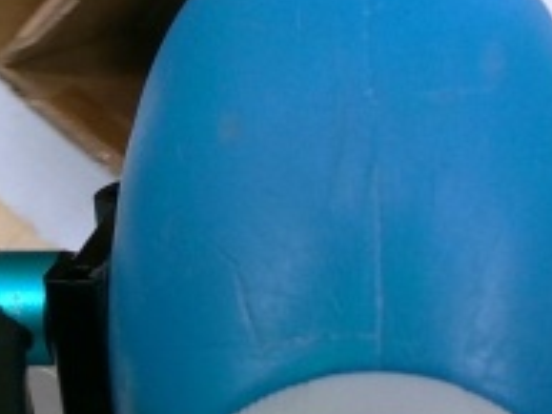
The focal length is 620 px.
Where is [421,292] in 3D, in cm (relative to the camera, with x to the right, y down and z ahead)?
(1.5, 0.9, 6.6)

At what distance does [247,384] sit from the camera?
6.4cm

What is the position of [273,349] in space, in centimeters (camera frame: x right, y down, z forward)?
(0.0, 1.5, 6.5)

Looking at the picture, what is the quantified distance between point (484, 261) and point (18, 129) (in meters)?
0.32

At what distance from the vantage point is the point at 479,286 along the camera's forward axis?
0.217 feet

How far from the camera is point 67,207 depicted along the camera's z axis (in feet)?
1.13

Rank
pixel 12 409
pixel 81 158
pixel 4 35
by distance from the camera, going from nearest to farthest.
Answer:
pixel 12 409 → pixel 4 35 → pixel 81 158

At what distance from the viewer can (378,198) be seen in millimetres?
68

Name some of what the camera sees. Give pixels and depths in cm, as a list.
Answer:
- blue plastic bottle (361, 221): 6.8 cm

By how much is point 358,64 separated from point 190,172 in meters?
0.02

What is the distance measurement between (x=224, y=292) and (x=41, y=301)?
31 millimetres

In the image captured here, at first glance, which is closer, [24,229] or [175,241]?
[175,241]

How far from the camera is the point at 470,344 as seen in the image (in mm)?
65

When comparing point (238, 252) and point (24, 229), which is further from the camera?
point (24, 229)

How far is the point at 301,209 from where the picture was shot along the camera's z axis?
0.225ft

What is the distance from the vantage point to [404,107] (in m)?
0.07

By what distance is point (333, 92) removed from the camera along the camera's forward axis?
2.84 inches

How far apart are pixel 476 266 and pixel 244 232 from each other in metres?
0.03
